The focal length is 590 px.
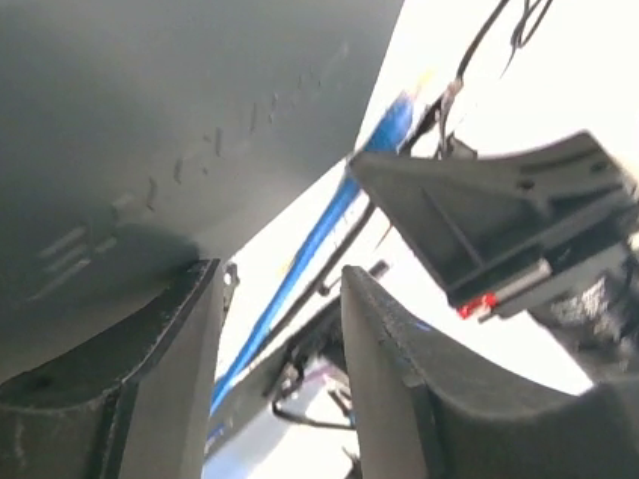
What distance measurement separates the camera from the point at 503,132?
70.4 cm

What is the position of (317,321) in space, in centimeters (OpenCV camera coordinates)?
(-0.2, 6.7, 49.8)

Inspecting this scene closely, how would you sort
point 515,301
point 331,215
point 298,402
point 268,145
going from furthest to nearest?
point 298,402
point 331,215
point 515,301
point 268,145

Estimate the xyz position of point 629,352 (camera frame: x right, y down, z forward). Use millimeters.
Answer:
(161, 59, 321)

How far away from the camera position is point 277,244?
0.920 ft

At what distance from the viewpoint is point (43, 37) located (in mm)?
64

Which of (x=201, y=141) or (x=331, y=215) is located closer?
(x=201, y=141)

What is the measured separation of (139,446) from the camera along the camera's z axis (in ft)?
0.228

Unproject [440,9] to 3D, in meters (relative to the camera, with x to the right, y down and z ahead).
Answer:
(0.055, -0.104, 0.266)

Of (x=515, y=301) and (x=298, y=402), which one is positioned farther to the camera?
(x=298, y=402)

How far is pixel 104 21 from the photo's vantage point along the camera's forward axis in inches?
2.75

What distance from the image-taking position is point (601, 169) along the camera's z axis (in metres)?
0.279

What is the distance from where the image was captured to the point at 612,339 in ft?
1.036

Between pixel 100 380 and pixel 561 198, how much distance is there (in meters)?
0.252

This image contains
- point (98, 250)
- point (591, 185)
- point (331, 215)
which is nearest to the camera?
point (98, 250)

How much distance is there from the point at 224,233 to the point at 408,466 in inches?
3.65

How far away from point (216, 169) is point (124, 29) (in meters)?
0.052

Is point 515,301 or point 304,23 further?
point 515,301

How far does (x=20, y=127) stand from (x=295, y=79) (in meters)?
0.069

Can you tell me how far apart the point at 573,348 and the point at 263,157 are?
253 millimetres

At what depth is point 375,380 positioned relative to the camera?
0.090 metres

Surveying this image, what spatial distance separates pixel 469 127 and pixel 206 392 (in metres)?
0.457

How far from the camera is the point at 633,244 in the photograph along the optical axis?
0.266 m
